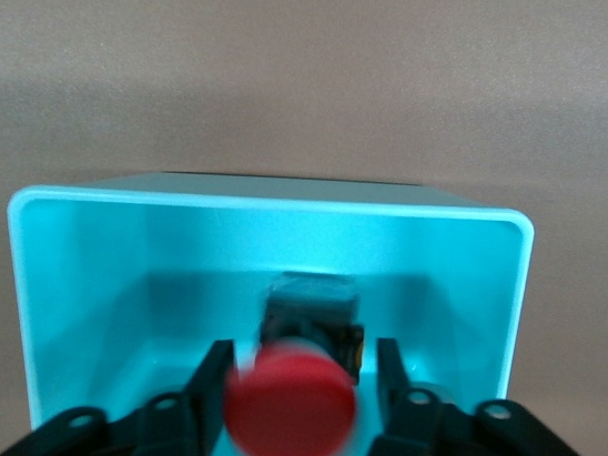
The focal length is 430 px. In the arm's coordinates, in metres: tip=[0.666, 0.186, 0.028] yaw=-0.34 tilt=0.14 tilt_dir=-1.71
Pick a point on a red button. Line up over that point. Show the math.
Red button: pixel (291, 407)
Where the gripper would land: (306, 361)
Offset right in the image ≈ -0.003 m
Offset up in the image ≈ 0.012 m, ignoring height (the point only appears below the landing spot because of the viewpoint)
Image right, in the arm's axes = (cos(yaw), sin(yaw)) = (cos(-0.34), sin(-0.34)) = (0.943, -0.333)
Image up, in the arm's axes = (-sin(yaw), cos(yaw)) = (0.333, 0.943)
Move = offset right × image right + offset up × image up = -0.003 × (0.943, -0.333) + 0.012 × (0.333, 0.943) = (0.001, 0.012) m
Target = tip + move = (0.666, 0.186) + (0.001, 0.012) = (0.667, 0.198) m
Distance to move = √(0.001² + 0.012²) = 0.012 m
Lined up before moving (within 0.02 m)? 0.012 < 0.02, so yes
